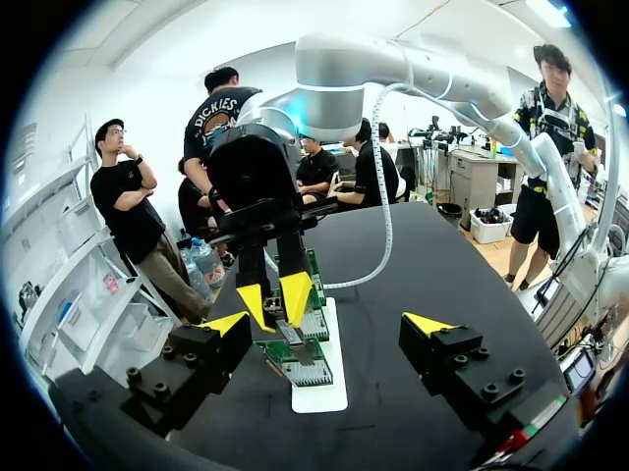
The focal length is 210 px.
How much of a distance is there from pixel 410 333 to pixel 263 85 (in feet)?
10.626

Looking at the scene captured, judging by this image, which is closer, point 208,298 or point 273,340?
point 273,340

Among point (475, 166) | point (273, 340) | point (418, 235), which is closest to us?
point (273, 340)

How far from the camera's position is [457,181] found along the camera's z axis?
67.42 inches

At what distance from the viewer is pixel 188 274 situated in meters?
1.349

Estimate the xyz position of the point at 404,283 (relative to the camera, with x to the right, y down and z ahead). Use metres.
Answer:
(0.170, 0.092, 0.411)

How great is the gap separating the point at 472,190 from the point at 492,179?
309mm

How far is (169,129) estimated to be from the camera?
1.705 m

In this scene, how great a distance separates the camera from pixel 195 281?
4.572ft

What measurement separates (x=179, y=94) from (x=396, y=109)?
2.993 meters

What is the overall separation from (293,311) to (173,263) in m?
1.338

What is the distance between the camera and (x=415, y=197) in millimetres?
2144

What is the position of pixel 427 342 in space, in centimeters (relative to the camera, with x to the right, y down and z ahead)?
(4.3, 4.3, 7.1)

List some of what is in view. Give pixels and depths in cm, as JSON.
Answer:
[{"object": "boards", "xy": [294, 357], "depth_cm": 19.2}]

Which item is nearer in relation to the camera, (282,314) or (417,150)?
(282,314)

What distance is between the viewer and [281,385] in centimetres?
26.3

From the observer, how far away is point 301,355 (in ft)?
0.602

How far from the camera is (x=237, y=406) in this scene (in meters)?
0.227
